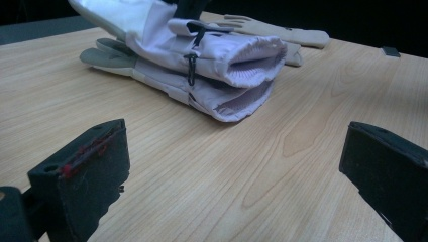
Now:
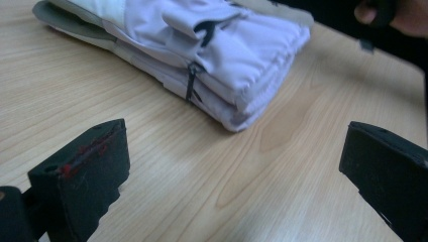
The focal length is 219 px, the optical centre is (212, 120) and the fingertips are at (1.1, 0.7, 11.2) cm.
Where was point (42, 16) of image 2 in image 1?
[86, 58]
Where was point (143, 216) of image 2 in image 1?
[176, 217]
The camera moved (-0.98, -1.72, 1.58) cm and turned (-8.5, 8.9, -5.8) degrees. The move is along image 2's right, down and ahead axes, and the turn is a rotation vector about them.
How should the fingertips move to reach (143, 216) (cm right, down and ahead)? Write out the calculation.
Match in image 1: (176, 217)
Lens distortion: small
Without the rotation = (176, 217) rotated by (8.5, -8.9, 5.8) degrees = (135, 178)
Parallax in y = 178 - 216 = -38 px
Pixels from centre = 178 - 120 = 58 px
Depth = (focal length * move down - pixels from centre * move ahead) / parallax = (219 * (-1.72) - 58 * 1.58) / (-38) = (-376.68 - 91.64) / (-38) = -468.32 / (-38) = 12.3 cm
Right of the camera = (x - centre x) * depth / focal length = (143 - 212) * 12.3 / 219 = -3.9 cm
Down from the camera = (y - centre y) * depth / focal length = (216 - 120) * 12.3 / 219 = 5.4 cm
Offset = (right, down, depth) - fingertips = (-3.9, 5.4, 12.3) - (1.1, 0.7, 11.2) = (-5.0, 4.7, 1.1) cm
Would the fingertips close on that exact spot? no
